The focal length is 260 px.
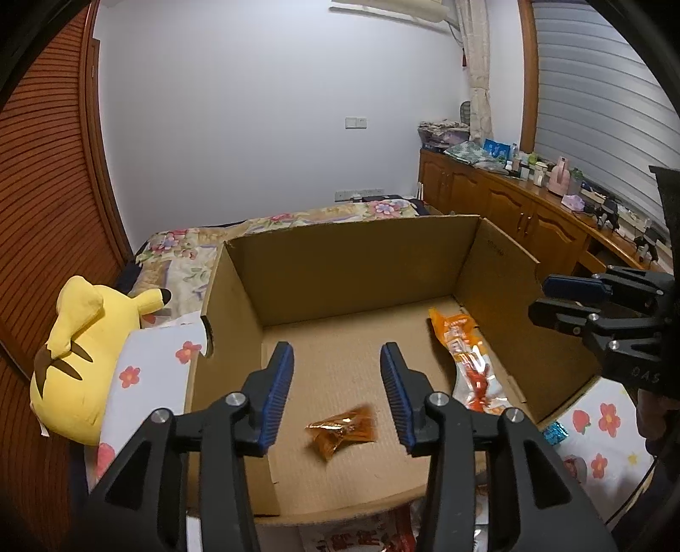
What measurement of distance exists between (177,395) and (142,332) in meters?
0.135

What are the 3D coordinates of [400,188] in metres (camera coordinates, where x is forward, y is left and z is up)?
(2.135, -0.545, 0.821)

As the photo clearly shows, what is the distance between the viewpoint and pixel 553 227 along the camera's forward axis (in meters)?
0.957

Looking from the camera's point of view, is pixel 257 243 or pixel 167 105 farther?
pixel 167 105

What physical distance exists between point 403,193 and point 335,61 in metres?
1.275

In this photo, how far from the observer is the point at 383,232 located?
0.898 ft

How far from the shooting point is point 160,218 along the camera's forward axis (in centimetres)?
165.0

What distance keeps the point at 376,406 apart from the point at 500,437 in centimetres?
18.6

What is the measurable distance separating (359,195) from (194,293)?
5.392 ft

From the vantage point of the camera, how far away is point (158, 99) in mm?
1134

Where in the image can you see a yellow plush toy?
(81, 353)

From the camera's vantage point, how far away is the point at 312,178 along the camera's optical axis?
188.0 cm

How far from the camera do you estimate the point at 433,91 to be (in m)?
1.635

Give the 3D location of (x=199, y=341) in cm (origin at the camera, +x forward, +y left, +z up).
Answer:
(29.3, 17.7, -7.5)

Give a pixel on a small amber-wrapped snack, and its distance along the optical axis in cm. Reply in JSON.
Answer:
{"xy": [342, 431], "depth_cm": 19.5}

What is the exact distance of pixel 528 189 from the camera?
3.648ft

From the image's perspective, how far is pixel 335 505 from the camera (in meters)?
0.153

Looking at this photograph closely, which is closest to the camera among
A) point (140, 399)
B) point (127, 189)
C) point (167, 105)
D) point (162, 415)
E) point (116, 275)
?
point (162, 415)

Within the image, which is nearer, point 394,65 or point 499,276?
point 499,276

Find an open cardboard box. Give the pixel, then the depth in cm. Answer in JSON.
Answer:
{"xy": [349, 255], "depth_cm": 28.1}

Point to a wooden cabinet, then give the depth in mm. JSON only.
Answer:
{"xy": [510, 208], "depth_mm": 1223}
